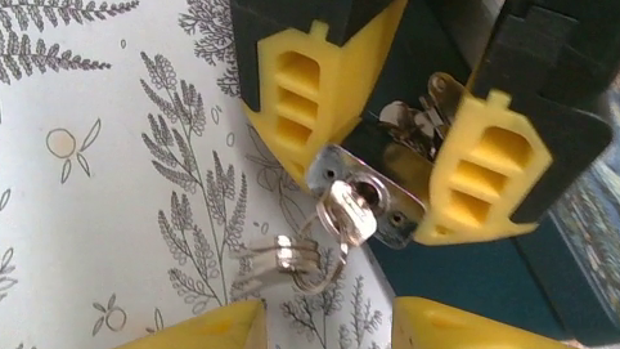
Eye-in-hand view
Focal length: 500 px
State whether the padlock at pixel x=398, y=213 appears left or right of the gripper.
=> right
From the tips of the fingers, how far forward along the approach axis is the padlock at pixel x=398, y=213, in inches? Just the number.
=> 1.4
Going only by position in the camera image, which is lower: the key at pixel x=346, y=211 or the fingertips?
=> the fingertips
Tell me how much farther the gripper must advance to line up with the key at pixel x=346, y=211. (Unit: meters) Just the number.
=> 0.033
